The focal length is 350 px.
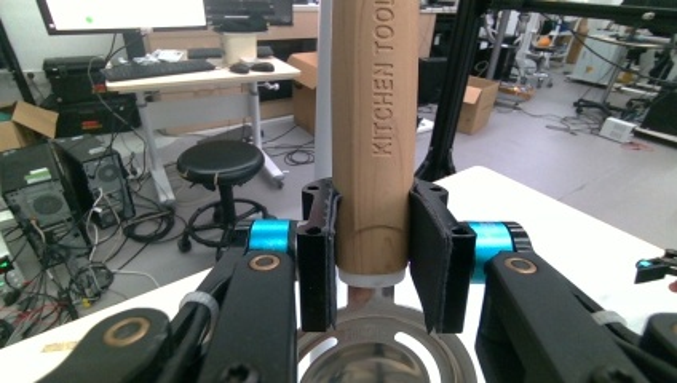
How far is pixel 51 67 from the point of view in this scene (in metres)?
2.086

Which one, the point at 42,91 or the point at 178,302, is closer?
the point at 178,302

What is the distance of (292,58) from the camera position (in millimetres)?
2420

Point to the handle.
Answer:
(376, 120)

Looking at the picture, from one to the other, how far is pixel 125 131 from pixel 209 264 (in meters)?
1.560

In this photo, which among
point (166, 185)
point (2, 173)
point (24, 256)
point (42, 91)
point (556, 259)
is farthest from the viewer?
point (42, 91)

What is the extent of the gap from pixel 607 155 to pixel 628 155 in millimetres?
176

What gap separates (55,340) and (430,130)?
8.653 ft

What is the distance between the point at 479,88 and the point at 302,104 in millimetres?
1324

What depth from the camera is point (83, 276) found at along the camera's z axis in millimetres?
1282

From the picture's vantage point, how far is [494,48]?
377.4 cm

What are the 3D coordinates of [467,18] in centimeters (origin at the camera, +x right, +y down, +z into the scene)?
(52.5, -71.1, 141.2)

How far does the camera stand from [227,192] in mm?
1320

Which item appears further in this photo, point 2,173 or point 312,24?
point 312,24

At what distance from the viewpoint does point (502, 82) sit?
4.000m

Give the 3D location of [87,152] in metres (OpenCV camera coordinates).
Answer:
(-1.052, -0.164, 1.437)

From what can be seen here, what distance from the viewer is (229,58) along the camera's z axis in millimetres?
1615

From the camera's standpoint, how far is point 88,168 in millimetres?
1403
